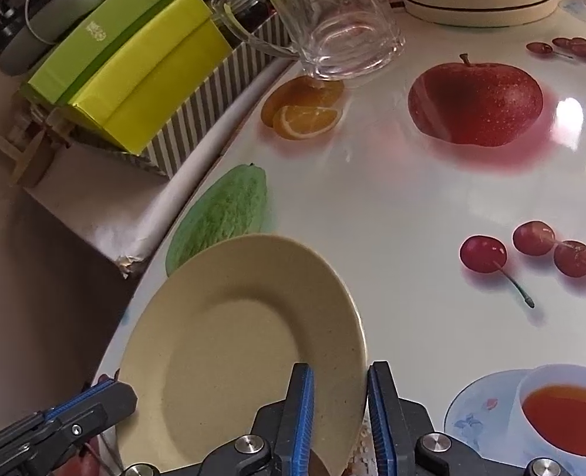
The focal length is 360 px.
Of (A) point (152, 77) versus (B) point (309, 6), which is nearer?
(B) point (309, 6)

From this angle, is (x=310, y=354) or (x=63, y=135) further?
(x=63, y=135)

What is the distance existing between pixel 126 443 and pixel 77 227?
28.2 centimetres

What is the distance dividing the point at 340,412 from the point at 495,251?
94 mm

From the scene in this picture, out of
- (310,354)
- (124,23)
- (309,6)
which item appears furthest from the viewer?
(124,23)

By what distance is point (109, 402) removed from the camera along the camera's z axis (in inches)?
5.99

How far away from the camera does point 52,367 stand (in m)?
0.82

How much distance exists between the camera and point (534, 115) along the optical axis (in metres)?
0.16

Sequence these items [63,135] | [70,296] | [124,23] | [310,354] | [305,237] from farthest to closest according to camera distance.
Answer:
[70,296]
[63,135]
[124,23]
[305,237]
[310,354]

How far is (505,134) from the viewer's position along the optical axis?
6.42 inches

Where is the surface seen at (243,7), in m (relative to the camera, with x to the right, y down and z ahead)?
(-0.055, -0.232, 0.307)

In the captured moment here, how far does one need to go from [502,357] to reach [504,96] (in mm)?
150

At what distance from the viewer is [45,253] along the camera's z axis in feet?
2.59

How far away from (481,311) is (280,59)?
30.0 centimetres

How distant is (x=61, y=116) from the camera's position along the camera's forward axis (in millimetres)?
480

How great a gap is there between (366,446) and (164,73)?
12.58 inches

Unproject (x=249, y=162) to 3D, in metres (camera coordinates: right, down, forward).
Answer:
(-0.030, -0.051, 0.242)

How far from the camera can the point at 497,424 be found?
0.10 meters

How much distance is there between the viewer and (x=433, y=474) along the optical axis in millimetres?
63

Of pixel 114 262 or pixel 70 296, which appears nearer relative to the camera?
pixel 114 262

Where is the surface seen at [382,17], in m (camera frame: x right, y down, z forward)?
(0.057, -0.157, 0.214)

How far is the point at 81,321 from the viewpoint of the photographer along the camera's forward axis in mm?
894

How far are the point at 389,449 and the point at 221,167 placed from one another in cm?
22.2
